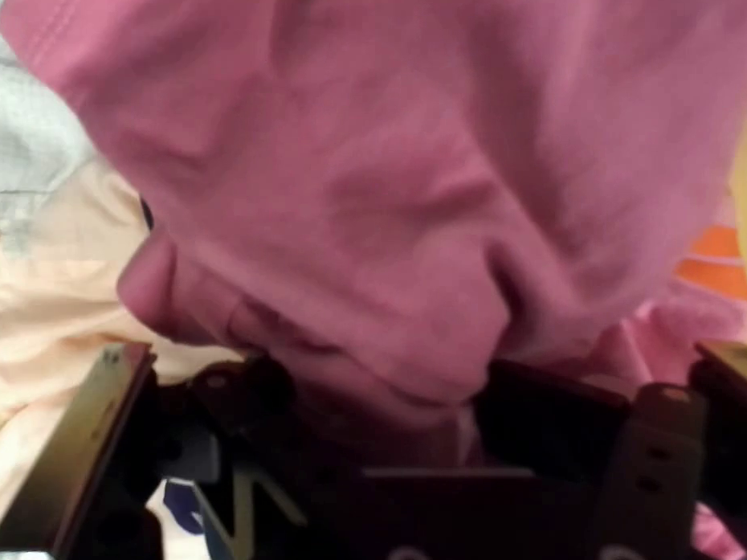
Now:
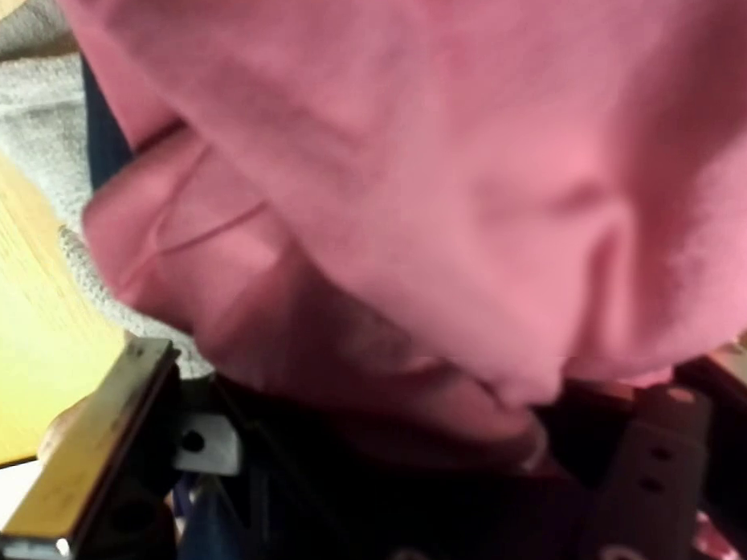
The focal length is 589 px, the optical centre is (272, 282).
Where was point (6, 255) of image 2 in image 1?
out of view
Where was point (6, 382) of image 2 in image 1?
out of view
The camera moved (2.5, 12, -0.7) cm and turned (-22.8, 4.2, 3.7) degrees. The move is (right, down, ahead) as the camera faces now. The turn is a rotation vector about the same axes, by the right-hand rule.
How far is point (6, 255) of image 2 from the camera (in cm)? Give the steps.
In image 1: out of view, so can't triangulate
Depth by eye ~ 38.5 cm
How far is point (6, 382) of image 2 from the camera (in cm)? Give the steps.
In image 1: out of view, so can't triangulate
Depth by eye ~ 44.9 cm
